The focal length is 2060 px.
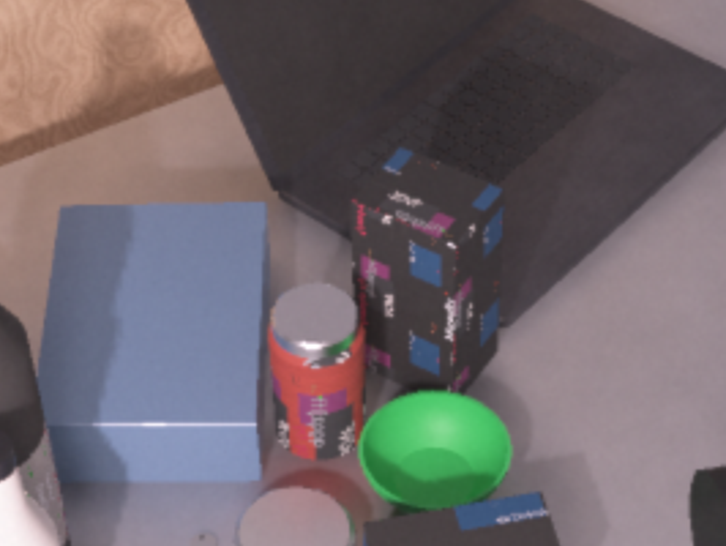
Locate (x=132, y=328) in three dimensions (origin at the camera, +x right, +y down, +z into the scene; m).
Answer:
(-0.171, 0.041, 1.519)

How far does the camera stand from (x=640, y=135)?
5.691ft

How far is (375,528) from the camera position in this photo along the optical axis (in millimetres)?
1384

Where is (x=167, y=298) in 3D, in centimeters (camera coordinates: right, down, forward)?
(-14.6, 1.9, 154.0)

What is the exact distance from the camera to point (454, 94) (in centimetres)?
177.4

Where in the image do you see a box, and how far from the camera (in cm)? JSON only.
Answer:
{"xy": [156, 342], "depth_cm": 150.9}

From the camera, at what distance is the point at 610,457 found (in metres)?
1.512

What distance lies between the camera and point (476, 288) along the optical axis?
4.885ft

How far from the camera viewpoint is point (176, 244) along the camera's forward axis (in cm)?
158.0

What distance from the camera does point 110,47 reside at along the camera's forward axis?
1.867 metres

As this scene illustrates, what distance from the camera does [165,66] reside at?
1914 millimetres
